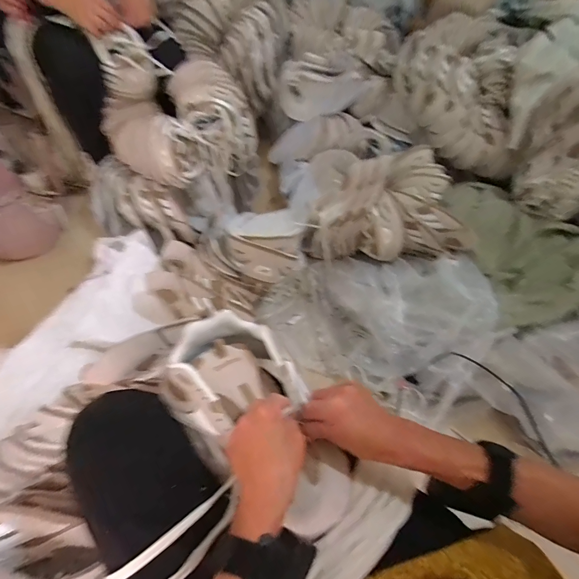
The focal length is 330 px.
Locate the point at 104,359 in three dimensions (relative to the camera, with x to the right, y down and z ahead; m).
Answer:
(-0.260, 0.099, 0.458)

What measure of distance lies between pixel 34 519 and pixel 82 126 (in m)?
0.923

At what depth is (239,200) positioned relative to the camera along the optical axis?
3.100ft

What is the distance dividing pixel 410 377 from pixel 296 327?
28.2cm

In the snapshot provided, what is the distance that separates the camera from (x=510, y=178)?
2.918 feet

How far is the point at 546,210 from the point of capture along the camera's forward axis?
2.934ft

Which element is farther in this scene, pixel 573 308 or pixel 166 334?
pixel 573 308

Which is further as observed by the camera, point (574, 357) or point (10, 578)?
point (574, 357)

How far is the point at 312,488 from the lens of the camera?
1.072 feet

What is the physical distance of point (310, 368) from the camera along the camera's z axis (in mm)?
777

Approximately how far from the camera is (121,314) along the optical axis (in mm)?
743

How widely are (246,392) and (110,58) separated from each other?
791 mm

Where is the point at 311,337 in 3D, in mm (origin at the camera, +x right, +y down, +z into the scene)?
(55, 119, 805)

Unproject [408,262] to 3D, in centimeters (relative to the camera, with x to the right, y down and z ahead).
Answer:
(29.5, -6.8, 80.5)

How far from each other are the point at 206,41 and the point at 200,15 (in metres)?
0.078

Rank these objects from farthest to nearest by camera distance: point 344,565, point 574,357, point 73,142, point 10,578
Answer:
point 73,142
point 574,357
point 10,578
point 344,565

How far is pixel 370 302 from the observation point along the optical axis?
769mm

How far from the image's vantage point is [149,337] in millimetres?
493

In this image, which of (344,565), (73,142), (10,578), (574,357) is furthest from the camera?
(73,142)

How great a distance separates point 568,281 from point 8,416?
4.209 feet

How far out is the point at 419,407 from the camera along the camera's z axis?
0.719 meters

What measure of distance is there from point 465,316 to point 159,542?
68.0 cm
